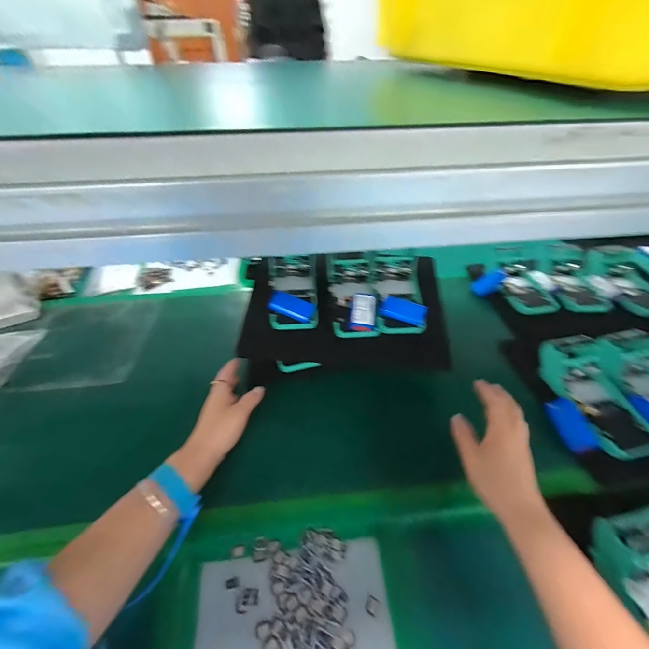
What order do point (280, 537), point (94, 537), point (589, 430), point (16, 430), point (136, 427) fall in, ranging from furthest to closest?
point (136, 427) → point (16, 430) → point (589, 430) → point (280, 537) → point (94, 537)

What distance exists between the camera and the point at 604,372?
47.9cm

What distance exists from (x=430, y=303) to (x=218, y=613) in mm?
492

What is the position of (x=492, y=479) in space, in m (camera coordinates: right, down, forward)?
(0.176, 0.162, 0.324)

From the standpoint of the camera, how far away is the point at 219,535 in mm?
366

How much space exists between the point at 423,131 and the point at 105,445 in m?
0.67

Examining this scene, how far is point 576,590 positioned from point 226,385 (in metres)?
0.41

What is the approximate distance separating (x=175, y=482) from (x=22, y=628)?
0.14 meters

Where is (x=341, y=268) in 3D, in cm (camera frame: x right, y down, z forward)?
(3.0, -9.9, 55.2)

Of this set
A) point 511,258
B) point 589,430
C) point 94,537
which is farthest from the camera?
point 511,258

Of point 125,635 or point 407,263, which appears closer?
point 125,635

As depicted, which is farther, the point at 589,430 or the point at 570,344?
the point at 570,344

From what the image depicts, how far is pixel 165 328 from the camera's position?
24.63 inches

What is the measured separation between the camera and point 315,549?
0.36m

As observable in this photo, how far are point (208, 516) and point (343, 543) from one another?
6.49 inches

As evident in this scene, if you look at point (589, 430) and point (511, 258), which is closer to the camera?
point (589, 430)

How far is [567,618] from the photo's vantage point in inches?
9.46

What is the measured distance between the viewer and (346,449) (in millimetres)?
472

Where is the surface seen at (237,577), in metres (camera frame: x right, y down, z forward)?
(-0.095, 0.279, 0.340)

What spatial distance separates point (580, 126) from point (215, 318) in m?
0.65

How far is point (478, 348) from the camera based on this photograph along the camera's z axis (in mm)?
587

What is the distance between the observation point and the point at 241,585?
0.33 metres

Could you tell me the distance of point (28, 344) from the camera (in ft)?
1.85
